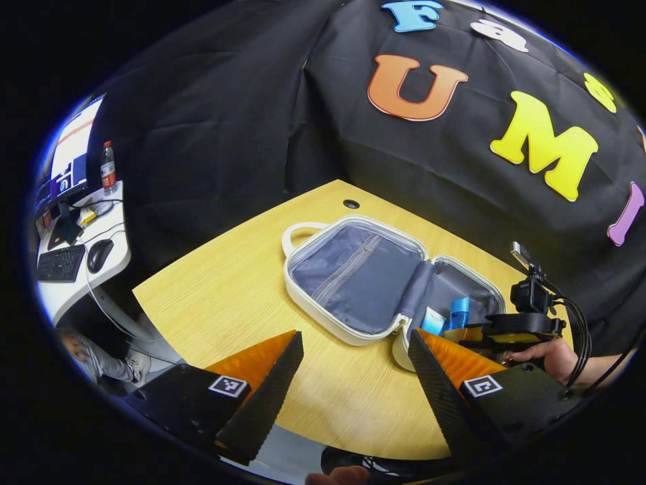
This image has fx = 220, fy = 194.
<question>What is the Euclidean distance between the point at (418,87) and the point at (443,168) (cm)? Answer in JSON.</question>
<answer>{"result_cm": 30.7}</answer>
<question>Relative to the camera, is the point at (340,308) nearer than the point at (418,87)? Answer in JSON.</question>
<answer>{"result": true}</answer>
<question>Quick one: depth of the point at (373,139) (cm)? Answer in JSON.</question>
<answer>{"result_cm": 59.0}</answer>
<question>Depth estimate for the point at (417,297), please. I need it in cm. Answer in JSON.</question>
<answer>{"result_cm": 29.8}</answer>
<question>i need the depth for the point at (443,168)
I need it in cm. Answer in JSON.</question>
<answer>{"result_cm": 51.5}</answer>
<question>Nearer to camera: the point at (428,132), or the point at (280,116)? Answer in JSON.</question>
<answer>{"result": "point at (428,132)"}</answer>
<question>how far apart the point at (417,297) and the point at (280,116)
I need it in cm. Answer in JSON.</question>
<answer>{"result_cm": 77.3}</answer>
